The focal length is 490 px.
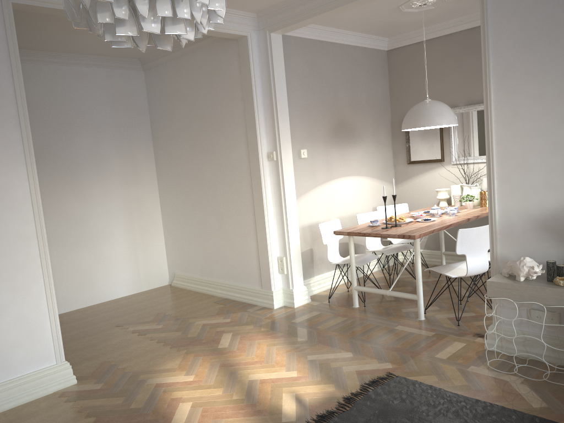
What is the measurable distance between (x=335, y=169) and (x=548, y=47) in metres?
2.77

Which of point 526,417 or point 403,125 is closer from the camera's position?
point 526,417

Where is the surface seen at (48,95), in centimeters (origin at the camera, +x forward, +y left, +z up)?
(521, 249, 132)

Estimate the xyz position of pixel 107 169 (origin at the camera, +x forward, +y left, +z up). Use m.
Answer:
(5.67, 2.03, 0.57)

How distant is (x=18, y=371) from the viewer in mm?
3249

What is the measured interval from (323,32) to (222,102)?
4.35 feet

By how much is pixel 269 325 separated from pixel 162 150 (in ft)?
9.02

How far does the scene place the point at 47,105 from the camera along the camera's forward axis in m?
5.20

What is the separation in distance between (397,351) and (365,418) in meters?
0.96

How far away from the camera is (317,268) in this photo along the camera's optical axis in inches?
208

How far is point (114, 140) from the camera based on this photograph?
18.8 ft

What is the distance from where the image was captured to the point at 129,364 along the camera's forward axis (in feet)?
12.2

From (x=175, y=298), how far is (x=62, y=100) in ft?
8.19

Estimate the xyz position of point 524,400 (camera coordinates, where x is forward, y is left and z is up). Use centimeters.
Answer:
(270, -134, -100)

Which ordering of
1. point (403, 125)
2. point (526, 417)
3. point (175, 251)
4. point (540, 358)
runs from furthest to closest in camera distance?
point (175, 251) → point (403, 125) → point (540, 358) → point (526, 417)

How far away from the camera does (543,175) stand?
302cm

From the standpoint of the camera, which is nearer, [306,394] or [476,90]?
[306,394]

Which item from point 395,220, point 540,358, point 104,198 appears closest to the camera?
point 540,358

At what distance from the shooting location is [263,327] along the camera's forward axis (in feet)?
14.1

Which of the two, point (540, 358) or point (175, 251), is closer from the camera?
point (540, 358)

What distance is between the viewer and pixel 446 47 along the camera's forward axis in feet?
18.1

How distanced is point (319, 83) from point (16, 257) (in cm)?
340

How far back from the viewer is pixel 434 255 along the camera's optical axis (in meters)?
5.98
